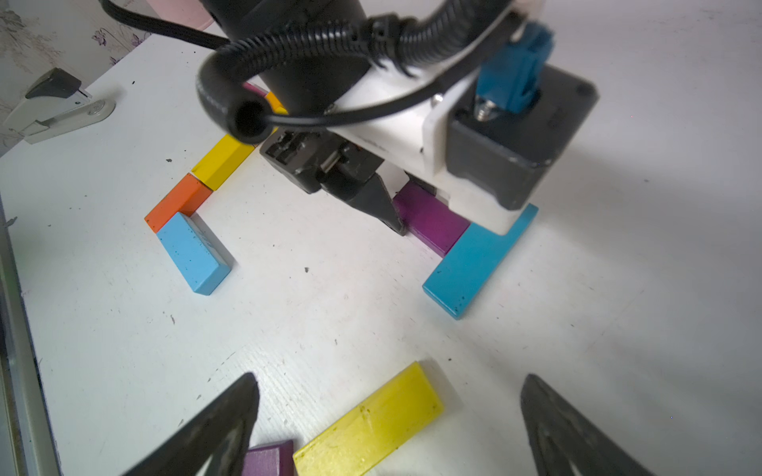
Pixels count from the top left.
measured fingertip distance to the yellow block at column 366, row 424: 80 millimeters
